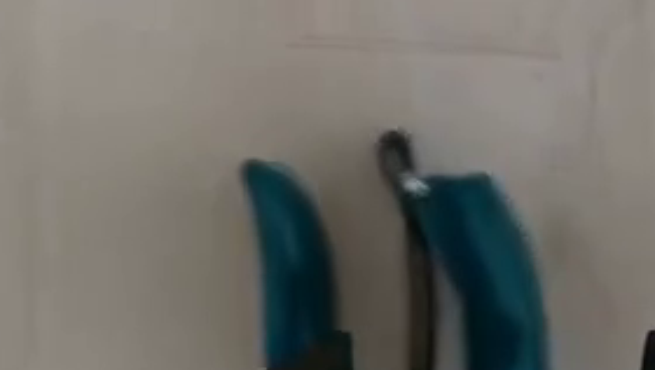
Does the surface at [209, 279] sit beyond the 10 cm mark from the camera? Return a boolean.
true
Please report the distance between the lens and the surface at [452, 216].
about 13 cm
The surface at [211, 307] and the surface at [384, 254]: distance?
about 4 cm
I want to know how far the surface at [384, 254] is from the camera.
about 15 cm
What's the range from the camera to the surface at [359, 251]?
about 15 cm
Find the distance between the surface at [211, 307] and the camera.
about 15 cm
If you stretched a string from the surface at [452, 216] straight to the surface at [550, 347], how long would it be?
about 4 cm
